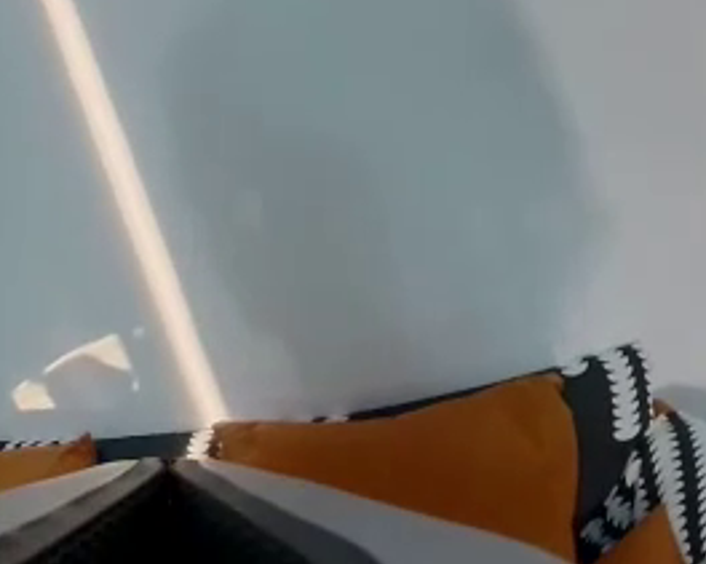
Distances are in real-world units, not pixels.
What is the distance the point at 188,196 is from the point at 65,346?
448 millimetres

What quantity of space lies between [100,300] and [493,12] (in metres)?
0.83

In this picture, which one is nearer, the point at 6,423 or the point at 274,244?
the point at 274,244

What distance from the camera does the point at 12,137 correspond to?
0.57m

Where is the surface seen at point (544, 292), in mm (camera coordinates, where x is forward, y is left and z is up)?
(660, -296, -18)

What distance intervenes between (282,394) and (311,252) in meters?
0.26

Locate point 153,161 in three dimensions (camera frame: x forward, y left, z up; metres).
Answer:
(0.599, 0.320, 0.205)

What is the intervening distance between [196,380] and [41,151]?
551mm

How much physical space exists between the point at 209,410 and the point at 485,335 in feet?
1.64

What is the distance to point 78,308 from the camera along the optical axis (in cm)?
67.7

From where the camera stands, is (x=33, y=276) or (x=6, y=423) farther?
(x=6, y=423)

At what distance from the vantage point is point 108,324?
0.68 m

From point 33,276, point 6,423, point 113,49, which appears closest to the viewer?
point 113,49

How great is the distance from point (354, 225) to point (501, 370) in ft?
1.09

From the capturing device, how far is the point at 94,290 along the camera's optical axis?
665mm

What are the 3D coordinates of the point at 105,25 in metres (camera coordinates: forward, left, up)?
(0.526, 0.388, 0.456)

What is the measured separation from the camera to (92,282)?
0.66m

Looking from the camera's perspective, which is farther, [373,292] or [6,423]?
[6,423]

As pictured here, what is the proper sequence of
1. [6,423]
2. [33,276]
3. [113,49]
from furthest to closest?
1. [6,423]
2. [33,276]
3. [113,49]

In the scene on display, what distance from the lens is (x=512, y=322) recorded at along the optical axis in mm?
672

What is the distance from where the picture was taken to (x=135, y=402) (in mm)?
731

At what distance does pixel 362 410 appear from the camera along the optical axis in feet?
2.35

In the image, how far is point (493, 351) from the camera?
2.247ft
